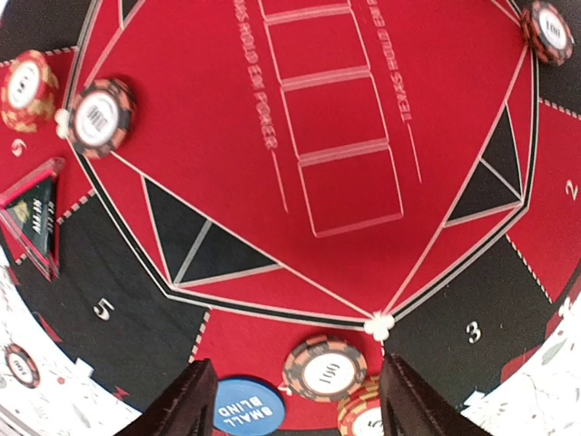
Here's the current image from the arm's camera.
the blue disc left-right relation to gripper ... Left.
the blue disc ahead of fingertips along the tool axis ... 3.1 centimetres.
